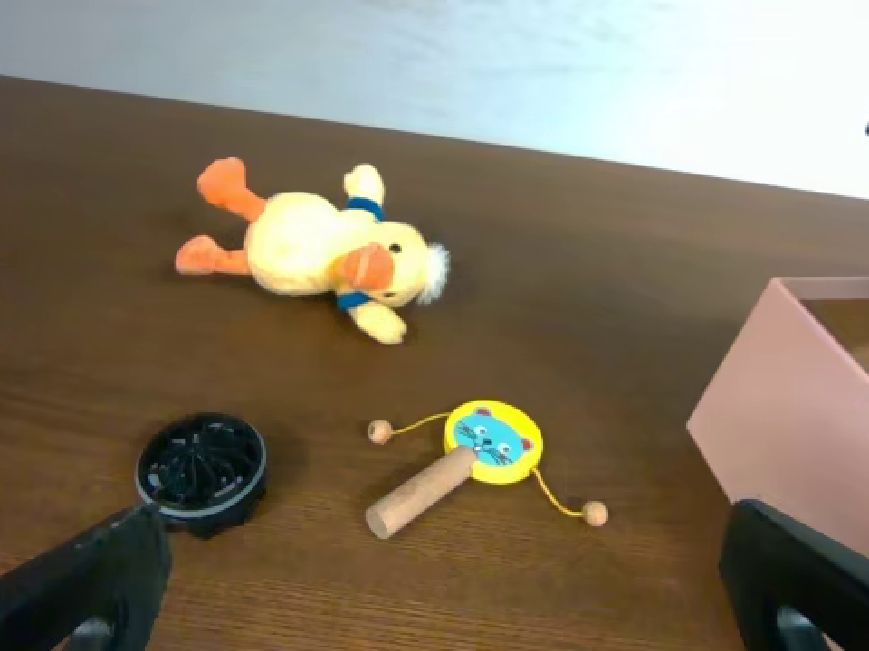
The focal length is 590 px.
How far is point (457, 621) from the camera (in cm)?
22.9
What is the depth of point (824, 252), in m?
0.506
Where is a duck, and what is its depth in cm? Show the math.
Pixel: (312, 245)
Edges: (199, 192), (445, 278)
Size in the image = √((445 − 199)² + (278 − 192)²) = 261 px
Actual size ≈ 15.3 cm
Distance from the camera = focal length × actual size ÷ size in the image = 590 × 15.3 ÷ 261 = 34.6 cm
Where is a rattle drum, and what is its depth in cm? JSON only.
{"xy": [475, 458], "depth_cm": 27.8}
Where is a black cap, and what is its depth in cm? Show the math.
Pixel: (203, 469)
Edges: (147, 445), (261, 495)
Size in the image = √((261 − 147)² + (495 − 445)²) = 124 px
Actual size ≈ 5.3 cm
Distance from the camera = focal length × actual size ÷ size in the image = 590 × 5.3 ÷ 124 = 25.2 cm
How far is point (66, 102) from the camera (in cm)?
55.4
